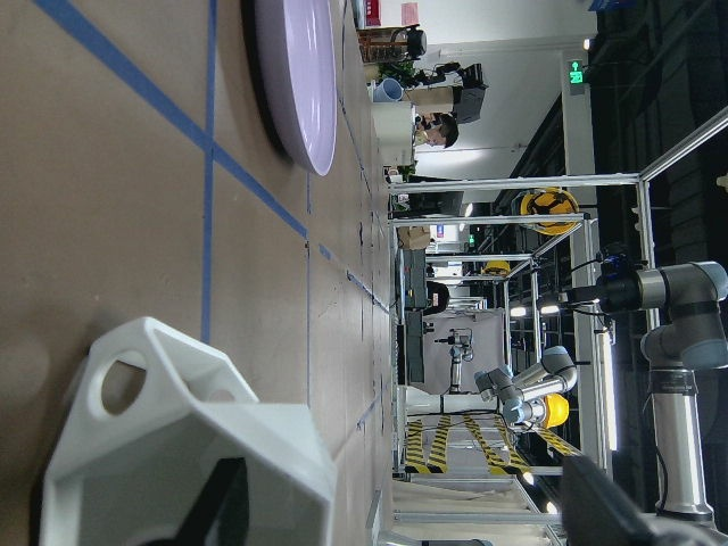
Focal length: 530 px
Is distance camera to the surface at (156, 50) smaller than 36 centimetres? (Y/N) Y
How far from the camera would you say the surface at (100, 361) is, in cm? I'd estimate 16.0 centimetres.
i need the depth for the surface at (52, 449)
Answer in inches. That's 5.7 inches.
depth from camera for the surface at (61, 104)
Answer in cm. About 15.1 centimetres from the camera.
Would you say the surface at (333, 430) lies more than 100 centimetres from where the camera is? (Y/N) N
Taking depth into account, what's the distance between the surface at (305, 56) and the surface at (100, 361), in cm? About 38.6 centimetres, straight-line.
